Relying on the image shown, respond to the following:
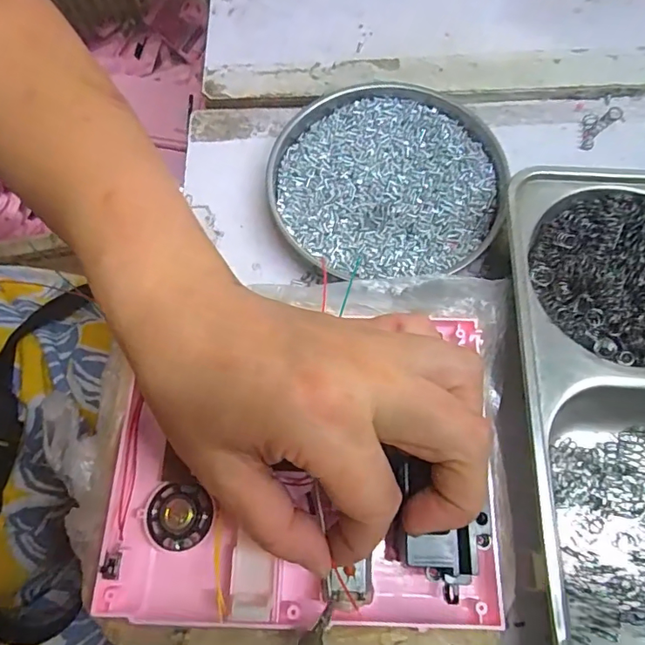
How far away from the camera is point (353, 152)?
302 millimetres

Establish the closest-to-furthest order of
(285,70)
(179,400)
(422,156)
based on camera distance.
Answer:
1. (179,400)
2. (422,156)
3. (285,70)

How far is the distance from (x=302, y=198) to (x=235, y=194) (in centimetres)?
4.9

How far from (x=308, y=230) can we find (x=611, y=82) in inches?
8.94

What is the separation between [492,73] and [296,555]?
1.036 feet

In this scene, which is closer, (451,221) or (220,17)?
(451,221)

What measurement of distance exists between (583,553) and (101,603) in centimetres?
20.9

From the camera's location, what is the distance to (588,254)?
0.818ft

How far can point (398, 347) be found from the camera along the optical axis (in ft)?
0.585

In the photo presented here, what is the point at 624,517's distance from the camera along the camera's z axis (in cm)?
23.3

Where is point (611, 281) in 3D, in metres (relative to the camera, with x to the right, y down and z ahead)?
(0.142, -0.020, 0.244)

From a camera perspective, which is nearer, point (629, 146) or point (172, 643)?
point (172, 643)

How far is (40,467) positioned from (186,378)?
0.193 meters

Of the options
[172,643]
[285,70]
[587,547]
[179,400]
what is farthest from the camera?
[285,70]

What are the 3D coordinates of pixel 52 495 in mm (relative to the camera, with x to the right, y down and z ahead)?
(-161, 103, 296)

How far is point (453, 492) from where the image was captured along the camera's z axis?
6.49 inches

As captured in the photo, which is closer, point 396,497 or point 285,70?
point 396,497

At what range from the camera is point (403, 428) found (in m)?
0.163

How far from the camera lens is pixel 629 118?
321mm

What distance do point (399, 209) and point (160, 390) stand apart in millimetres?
188

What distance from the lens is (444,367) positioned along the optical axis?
0.176 metres

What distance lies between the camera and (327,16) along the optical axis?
1.164 ft

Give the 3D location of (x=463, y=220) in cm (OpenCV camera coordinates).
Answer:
(8.1, -5.8, 28.6)
